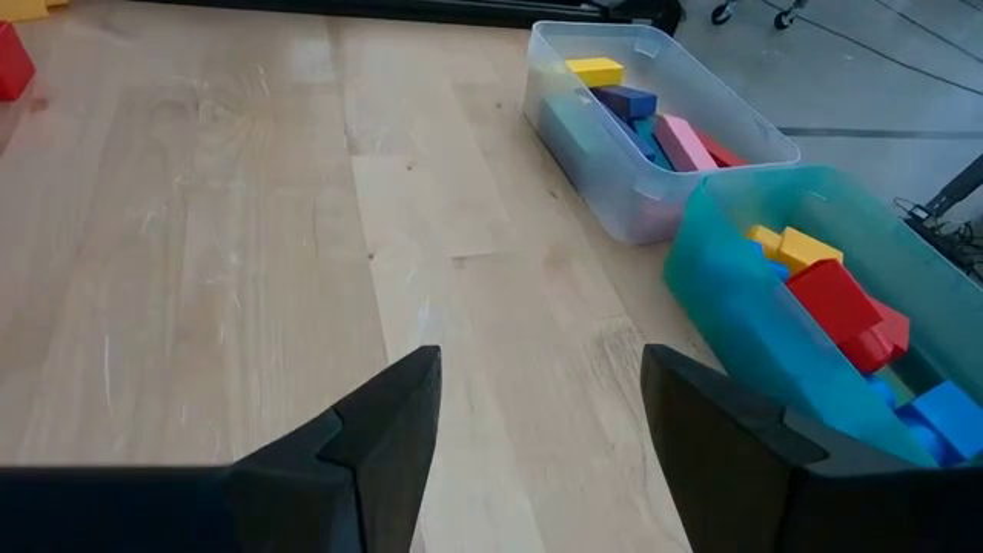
1. In gripper-forward terms, how far away is the yellow block at (599, 71) from the tips?
A. 70.9cm
B. 15.3cm
C. 33.0cm
D. 152.3cm
C.
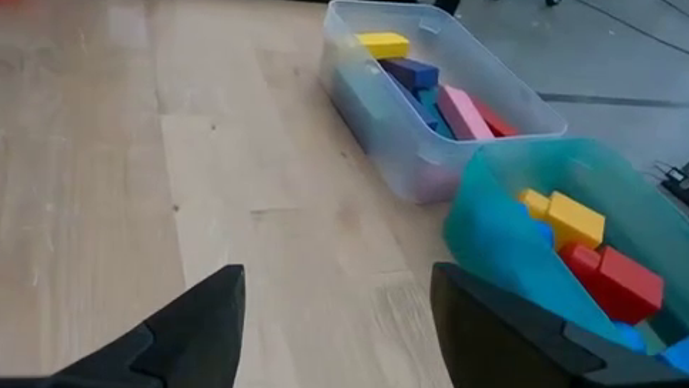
2. In gripper-forward terms, how far away is the yellow brick at (577, 223) from the tips?
A. 9.7cm
B. 4.8cm
C. 19.4cm
D. 38.7cm
C.
